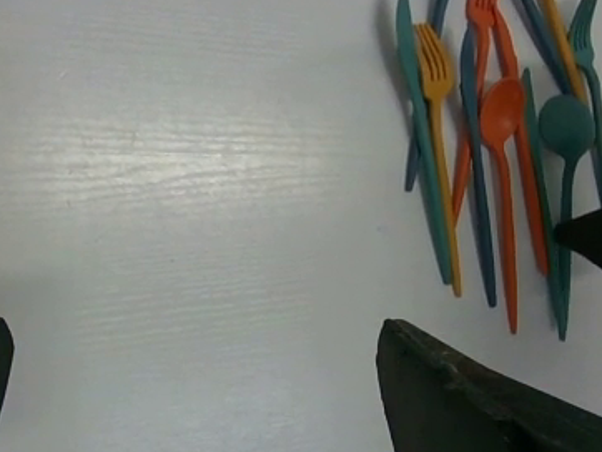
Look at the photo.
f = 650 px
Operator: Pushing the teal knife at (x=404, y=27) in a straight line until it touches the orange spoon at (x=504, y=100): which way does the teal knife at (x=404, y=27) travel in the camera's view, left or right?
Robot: right
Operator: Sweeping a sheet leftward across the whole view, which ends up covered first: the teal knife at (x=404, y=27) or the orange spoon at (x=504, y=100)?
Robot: the orange spoon
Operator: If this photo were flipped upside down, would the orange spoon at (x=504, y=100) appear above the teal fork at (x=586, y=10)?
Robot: yes
